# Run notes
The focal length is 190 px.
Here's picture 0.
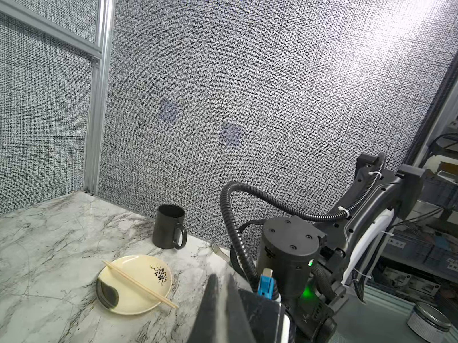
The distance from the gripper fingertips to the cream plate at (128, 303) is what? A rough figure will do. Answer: Approx. 0.37 metres
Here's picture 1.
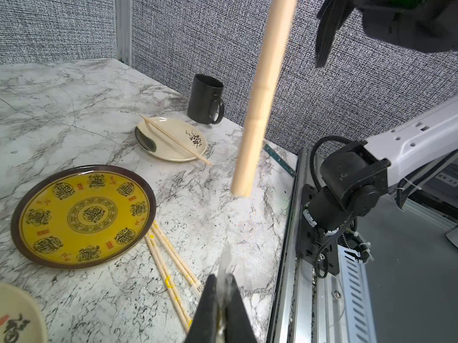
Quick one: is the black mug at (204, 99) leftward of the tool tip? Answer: Yes
